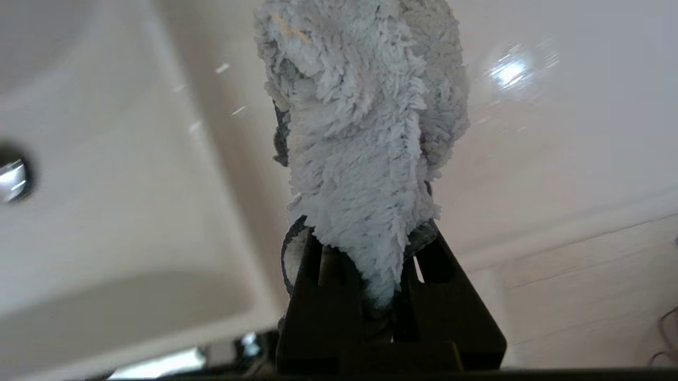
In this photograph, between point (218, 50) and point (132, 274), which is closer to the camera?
point (218, 50)

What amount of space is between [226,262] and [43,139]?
0.248m

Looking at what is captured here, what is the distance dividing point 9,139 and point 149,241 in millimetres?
200

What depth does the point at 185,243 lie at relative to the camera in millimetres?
339

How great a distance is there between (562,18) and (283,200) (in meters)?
0.263

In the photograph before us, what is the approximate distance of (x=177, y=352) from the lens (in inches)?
11.87

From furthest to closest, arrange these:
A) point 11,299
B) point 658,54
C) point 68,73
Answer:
point 11,299 → point 68,73 → point 658,54

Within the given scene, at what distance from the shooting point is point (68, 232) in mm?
376

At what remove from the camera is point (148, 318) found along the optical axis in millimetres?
354

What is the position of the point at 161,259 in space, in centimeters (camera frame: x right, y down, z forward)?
(-18.5, 6.8, 34.9)

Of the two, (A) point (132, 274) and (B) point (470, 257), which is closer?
(B) point (470, 257)

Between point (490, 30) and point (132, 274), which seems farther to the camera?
point (132, 274)

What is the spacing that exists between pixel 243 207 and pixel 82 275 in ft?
0.789

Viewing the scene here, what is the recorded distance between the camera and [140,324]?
35.4cm

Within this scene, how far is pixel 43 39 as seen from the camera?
0.925ft

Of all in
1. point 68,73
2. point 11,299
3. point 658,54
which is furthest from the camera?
point 11,299

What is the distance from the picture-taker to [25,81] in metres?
0.318

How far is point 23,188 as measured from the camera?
14.92 inches

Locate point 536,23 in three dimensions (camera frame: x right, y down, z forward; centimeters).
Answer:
(14.9, -13.0, 25.5)

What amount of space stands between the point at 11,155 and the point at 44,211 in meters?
0.070

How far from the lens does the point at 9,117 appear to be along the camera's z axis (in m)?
0.354

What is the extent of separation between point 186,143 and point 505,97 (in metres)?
0.279

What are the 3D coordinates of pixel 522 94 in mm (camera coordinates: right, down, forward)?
(144, -78, 266)
